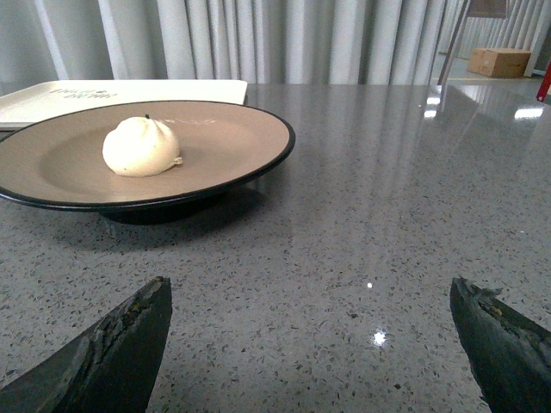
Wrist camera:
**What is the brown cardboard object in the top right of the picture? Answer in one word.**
Box

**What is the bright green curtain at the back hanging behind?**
The curtain at the back is white or pale grey, not bright green, and it hangs behind the table.

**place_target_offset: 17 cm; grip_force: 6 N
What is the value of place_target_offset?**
The place_target_offset is 17 cm.

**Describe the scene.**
A wide, shallow dish with a dark rim sits on a shiny, speckled grey surface, holding a round, cream-coloured item that looks like a bun. A flat white object lies behind the dish, with a pale curtain and a cardboard box in the background. Two dark gripper fingers reach in from the lower corners.

**What's the minimum gripper opening that fits around the bun at <142, 146> in inches? Leave out the unit.**
2.2

